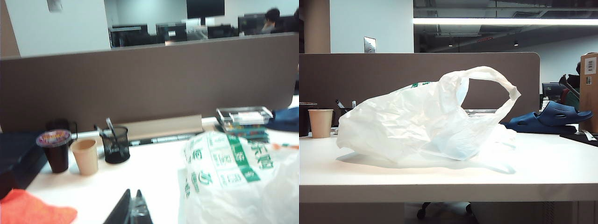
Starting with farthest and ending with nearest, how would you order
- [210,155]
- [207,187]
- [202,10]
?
[202,10], [210,155], [207,187]

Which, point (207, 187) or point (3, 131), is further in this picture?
point (3, 131)

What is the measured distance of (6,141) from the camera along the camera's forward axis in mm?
687

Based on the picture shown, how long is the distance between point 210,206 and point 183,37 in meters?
4.246

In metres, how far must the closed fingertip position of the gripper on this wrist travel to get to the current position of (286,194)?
0.302

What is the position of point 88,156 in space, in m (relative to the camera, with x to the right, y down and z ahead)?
(-0.185, 0.126, 0.599)

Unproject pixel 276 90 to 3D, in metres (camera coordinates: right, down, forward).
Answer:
(0.517, -0.092, 0.897)

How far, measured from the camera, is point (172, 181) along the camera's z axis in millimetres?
577

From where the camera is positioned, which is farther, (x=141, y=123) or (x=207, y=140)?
(x=141, y=123)

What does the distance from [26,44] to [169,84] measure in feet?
5.246

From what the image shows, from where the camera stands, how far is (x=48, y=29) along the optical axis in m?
1.924

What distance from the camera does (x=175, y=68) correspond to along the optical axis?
0.812 metres

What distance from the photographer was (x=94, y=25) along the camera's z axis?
7.167 feet

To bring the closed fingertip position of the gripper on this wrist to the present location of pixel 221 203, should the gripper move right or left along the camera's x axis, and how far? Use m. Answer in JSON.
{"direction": "right", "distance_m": 0.116}

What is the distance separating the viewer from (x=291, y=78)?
88.4 cm

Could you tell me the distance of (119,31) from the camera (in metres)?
3.863

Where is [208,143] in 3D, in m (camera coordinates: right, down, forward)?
(0.121, 0.068, 0.467)

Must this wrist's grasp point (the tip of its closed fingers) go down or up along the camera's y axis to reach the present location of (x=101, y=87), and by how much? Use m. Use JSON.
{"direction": "up", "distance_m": 0.135}

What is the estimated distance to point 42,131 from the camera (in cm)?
74.3

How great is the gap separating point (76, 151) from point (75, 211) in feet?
0.521

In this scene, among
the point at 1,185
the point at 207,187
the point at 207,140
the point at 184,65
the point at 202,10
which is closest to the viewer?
the point at 207,187

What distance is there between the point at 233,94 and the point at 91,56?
0.577m

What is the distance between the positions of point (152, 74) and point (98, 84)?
0.206m

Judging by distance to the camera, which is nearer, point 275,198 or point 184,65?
point 275,198

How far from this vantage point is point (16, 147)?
0.640 metres

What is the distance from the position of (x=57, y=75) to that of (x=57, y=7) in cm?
151.9

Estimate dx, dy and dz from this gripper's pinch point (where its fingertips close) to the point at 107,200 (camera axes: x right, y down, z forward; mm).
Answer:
(-104, 180, 433)
